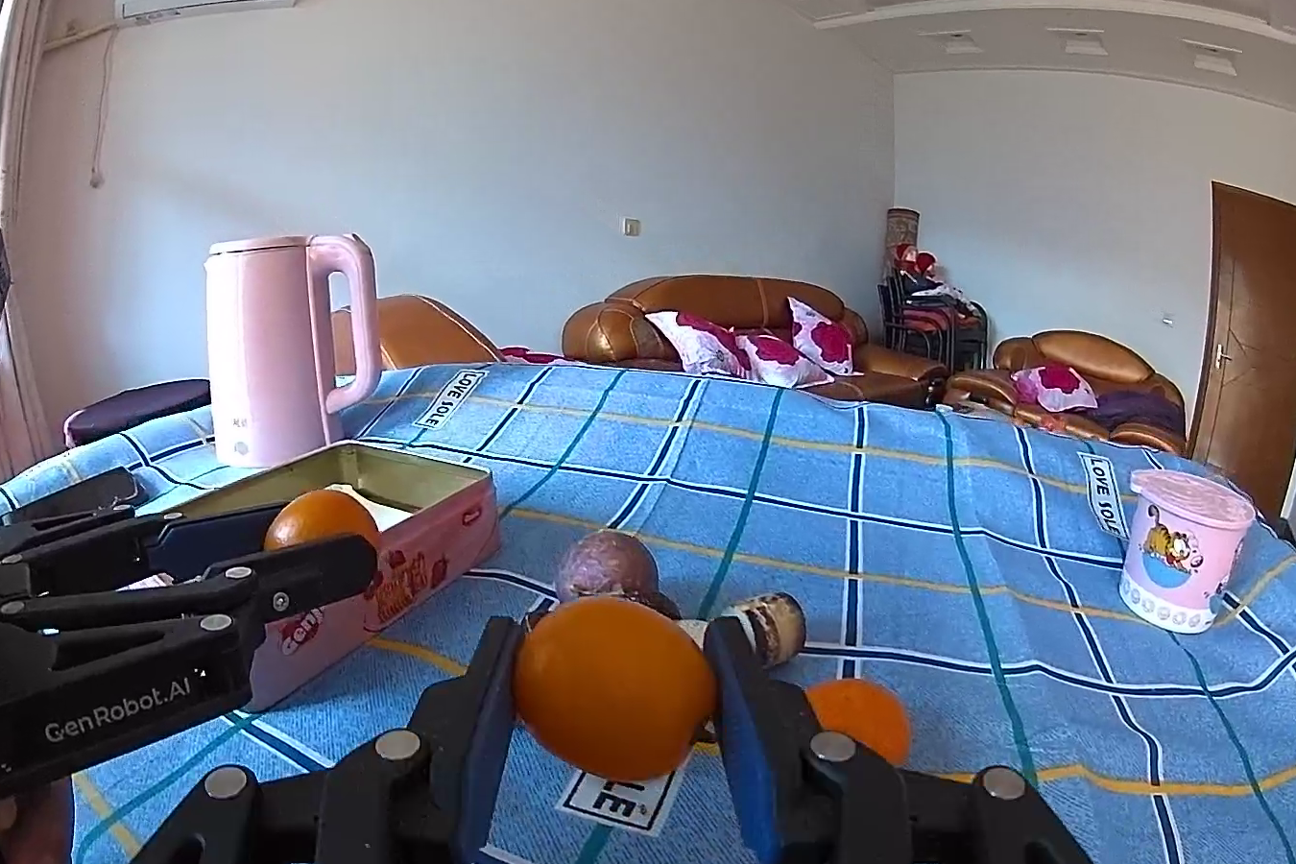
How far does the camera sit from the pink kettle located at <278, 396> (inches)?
Somewhere near 18.8 in.
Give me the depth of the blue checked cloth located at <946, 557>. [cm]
33.6 cm.
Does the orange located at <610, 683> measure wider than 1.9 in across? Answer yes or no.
No.
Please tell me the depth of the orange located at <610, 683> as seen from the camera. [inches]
Its depth is about 3.8 in.
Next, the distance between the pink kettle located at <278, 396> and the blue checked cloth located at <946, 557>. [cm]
Estimated: 55.5 cm.
